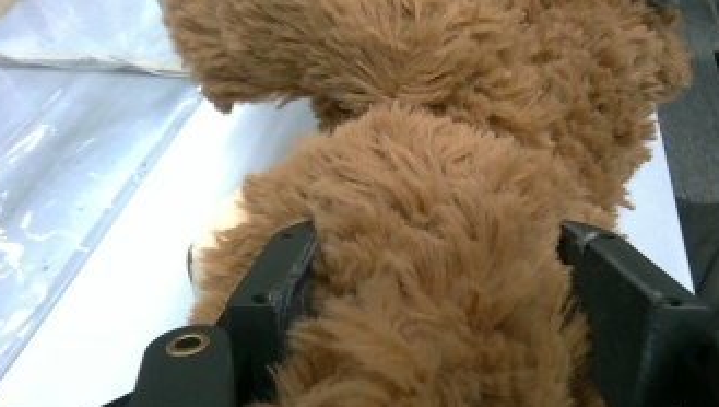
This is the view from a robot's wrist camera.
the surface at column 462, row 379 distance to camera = 0.065 meters.
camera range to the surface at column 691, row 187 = 1.010 meters.
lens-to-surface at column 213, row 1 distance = 0.170 meters.
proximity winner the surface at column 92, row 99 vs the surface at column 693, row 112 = The surface at column 92, row 99.
